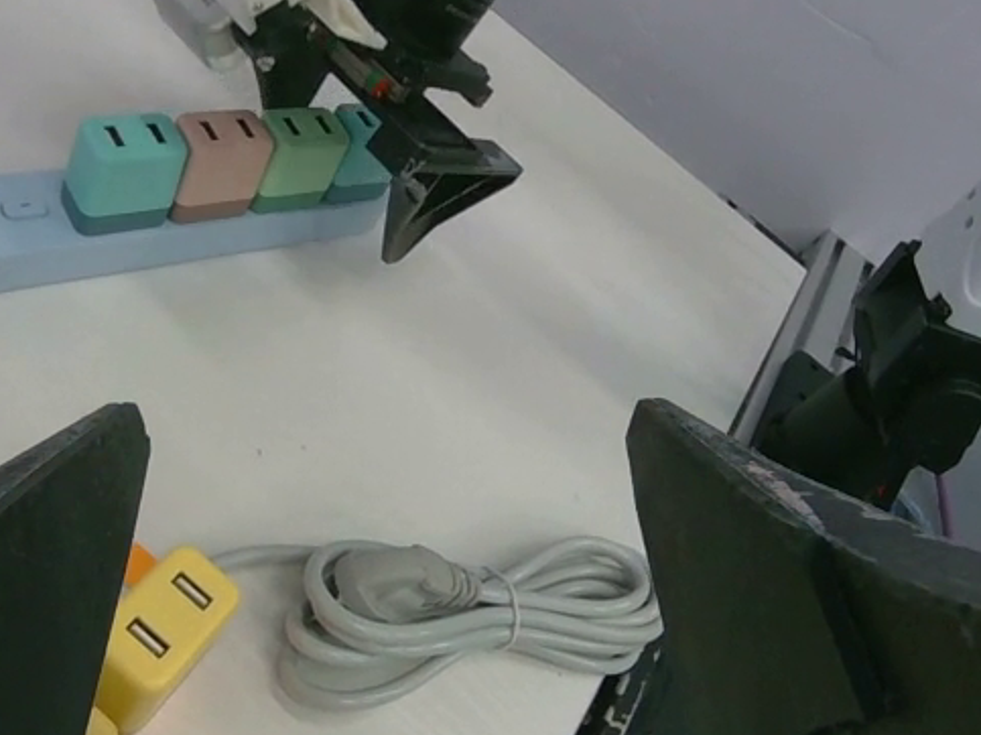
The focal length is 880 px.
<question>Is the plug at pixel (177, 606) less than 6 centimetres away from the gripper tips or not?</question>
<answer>no</answer>
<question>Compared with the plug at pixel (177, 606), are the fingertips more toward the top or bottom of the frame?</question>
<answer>top</answer>
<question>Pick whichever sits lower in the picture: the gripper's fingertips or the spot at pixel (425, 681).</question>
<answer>the spot at pixel (425, 681)</answer>
